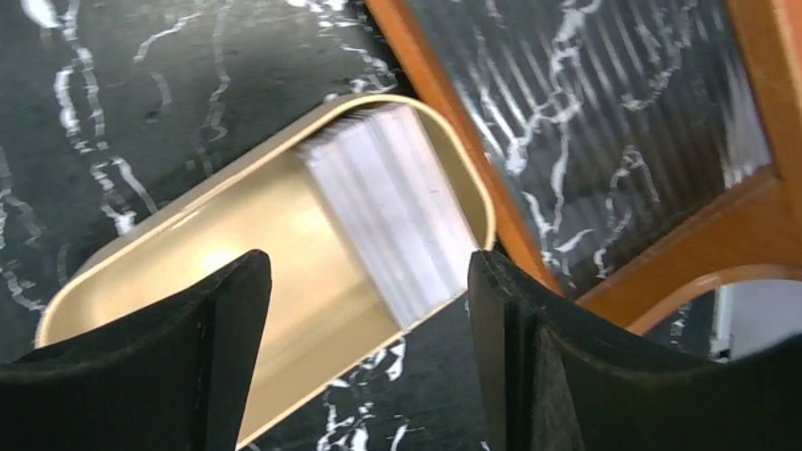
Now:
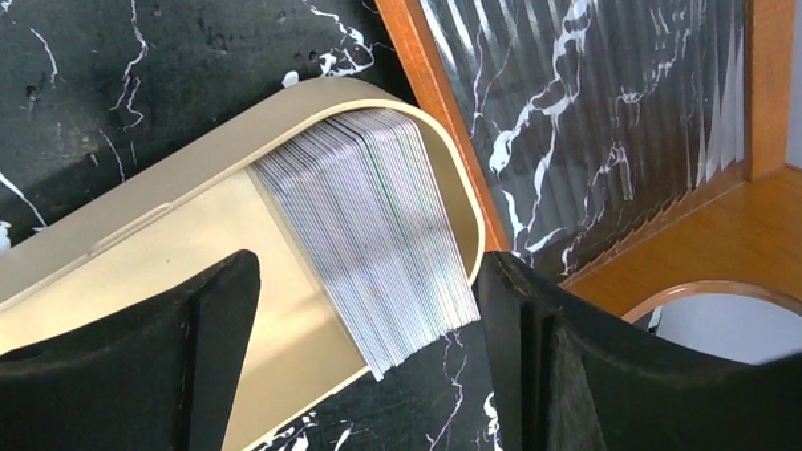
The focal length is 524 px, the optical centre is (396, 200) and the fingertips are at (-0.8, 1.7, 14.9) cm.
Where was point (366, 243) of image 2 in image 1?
[382, 203]
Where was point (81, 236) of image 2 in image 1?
[167, 214]
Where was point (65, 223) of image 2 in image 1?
[166, 208]
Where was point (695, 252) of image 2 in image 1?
[727, 245]
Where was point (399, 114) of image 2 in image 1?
[402, 105]
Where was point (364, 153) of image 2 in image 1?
[372, 128]
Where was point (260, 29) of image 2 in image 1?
[306, 63]
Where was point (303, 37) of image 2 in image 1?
[338, 67]
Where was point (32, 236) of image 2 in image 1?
[145, 219]
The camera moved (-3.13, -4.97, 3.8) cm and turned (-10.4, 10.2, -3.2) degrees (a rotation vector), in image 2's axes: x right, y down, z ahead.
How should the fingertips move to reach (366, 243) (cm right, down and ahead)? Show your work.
Match in image 1: (382, 203)
Lens distortion: small
With the camera's turn undone = (382, 203) rotated by (10.4, -10.2, 3.2) degrees = (289, 102)
Shift in y = 102 − 243 = -141 px
Pixels from centre = 102 − 200 = -98 px
Depth = (focal length × move down − pixels from centre × move ahead) ÷ shift = (524 × (-4.97) − (-98) × 3.8) ÷ (-141) = (-2604.28 − (-372.4)) ÷ (-141) = -2231.88 ÷ (-141) = 15.8 cm
Right of the camera = (x − centre x) × depth ÷ focal length = (366 − 396) × 15.8 ÷ 524 = -0.9 cm
Down from the camera = (y − centre y) × depth ÷ focal length = (243 − 200) × 15.8 ÷ 524 = 1.3 cm
Offset = (right, down, depth) − fingertips = (-0.9, 1.3, 15.8) − (-0.8, 1.7, 14.9) = (-0.1, -0.4, 0.9) cm
Between the fingers? maybe
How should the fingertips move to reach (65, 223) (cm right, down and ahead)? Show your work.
Match in image 1: (166, 208)
Lens distortion: small
With the camera's turn undone = (166, 208) rotated by (10.4, -10.2, 3.2) degrees = (41, 90)
Shift in y = 90 − 223 = -133 px
Pixels from centre = 90 − 200 = -110 px
Depth = (focal length × move down − pixels from centre × move ahead) ÷ shift = (524 × (-4.97) − (-110) × 3.8) ÷ (-133) = (-2604.28 − (-418)) ÷ (-133) = -2186.28 ÷ (-133) = 16.4 cm
Right of the camera = (x − centre x) × depth ÷ focal length = (65 − 396) × 16.4 ÷ 524 = -10.4 cm
Down from the camera = (y − centre y) × depth ÷ focal length = (223 − 200) × 16.4 ÷ 524 = 0.7 cm
Offset = (right, down, depth) − fingertips = (-10.4, 0.7, 16.4) − (-0.8, 1.7, 14.9) = (-9.6, -1.0, 1.5) cm
Between the fingers? no
